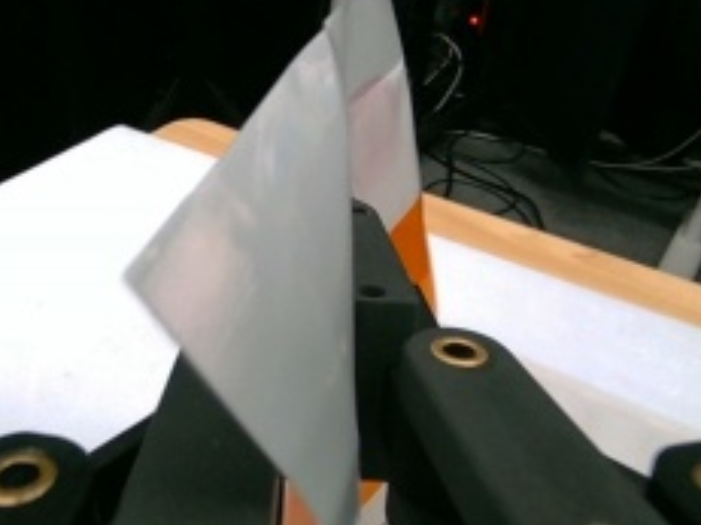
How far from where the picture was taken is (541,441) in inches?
2.44

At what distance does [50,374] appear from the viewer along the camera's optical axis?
0.952 ft

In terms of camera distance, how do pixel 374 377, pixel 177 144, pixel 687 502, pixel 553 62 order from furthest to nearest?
pixel 553 62 > pixel 177 144 > pixel 374 377 > pixel 687 502

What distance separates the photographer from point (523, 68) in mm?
1822

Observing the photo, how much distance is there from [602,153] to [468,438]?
2.021 meters

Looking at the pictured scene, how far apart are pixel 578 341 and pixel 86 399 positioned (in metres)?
0.235

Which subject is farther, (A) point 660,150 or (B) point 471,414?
(A) point 660,150

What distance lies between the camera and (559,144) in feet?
5.556

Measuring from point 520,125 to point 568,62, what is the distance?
0.288 metres

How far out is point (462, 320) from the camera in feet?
1.138

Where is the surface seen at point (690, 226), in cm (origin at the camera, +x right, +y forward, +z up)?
(73.5, 156.3, 8.4)

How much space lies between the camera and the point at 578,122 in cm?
161.7

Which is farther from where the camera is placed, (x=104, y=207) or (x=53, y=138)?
(x=53, y=138)

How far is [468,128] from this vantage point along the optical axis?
6.628ft

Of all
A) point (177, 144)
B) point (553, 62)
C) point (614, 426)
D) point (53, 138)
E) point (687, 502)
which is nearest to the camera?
point (687, 502)

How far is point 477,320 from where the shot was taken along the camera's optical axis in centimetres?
34.8

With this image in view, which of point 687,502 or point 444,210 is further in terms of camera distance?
point 444,210

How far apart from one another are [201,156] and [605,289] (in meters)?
0.270

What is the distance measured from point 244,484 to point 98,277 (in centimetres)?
31.5

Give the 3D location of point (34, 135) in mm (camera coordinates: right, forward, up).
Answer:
(-551, 1080, 223)

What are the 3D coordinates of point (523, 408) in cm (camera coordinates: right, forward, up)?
(1.6, 6.6, -1.4)

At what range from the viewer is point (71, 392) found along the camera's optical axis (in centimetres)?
28.4

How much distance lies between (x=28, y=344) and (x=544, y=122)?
163.2cm
